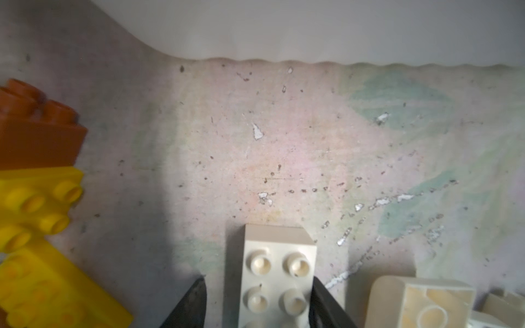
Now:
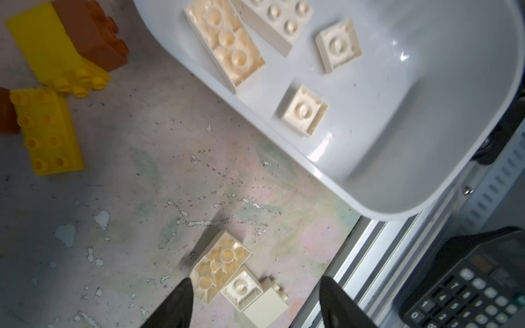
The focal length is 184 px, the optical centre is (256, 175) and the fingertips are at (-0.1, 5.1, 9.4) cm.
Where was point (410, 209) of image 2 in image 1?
out of view
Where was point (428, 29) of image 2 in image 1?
out of view
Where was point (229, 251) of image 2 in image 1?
[432, 311]
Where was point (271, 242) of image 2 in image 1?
[464, 236]
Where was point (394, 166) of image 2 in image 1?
out of view
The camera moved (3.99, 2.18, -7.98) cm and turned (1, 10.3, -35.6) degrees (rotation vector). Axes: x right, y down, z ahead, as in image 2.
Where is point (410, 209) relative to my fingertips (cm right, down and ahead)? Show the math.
Match in image 1: out of view, so can't triangulate
Depth by eye ≈ 13.3 cm
Right of the camera ≈ 11.2 cm
Down from the camera ≈ 2.2 cm
Offset = (right, down, depth) − fingertips = (11.2, 2.2, 13.3) − (-0.1, 5.1, 9.4) = (11.3, -2.9, 3.9) cm
Between the fingers? no
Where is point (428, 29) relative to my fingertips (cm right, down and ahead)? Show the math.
Match in image 1: out of view, so can't triangulate
Depth by eye ≈ 15.6 cm
Right of the camera ≈ 14.5 cm
Down from the camera ≈ -11.6 cm
Offset = (right, down, depth) − fingertips = (14.5, -11.6, 15.6) − (-0.1, 5.1, 9.4) = (14.6, -16.7, 6.2) cm
Between the fingers? no
